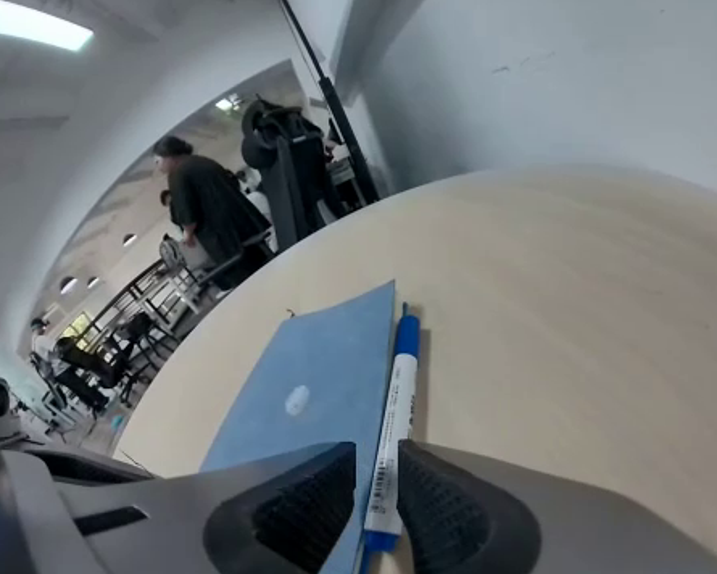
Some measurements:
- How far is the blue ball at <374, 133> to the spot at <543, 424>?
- This image doesn't seem to have a blue ball in it.
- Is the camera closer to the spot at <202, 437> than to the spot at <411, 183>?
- Yes.
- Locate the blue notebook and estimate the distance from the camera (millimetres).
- <310, 382>, 178 mm
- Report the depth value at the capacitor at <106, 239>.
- I can't see the capacitor here.
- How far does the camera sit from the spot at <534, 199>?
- Approx. 313 mm.
